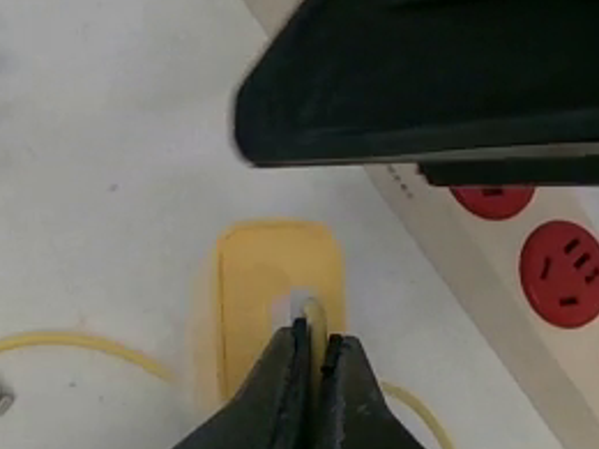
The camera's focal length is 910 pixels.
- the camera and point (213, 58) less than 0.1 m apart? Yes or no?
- no
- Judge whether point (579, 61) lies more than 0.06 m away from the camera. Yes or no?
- yes
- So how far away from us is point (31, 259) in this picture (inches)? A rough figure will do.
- 10 in
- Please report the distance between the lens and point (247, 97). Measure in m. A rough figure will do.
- 0.15 m
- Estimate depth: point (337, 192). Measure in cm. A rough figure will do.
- 31 cm
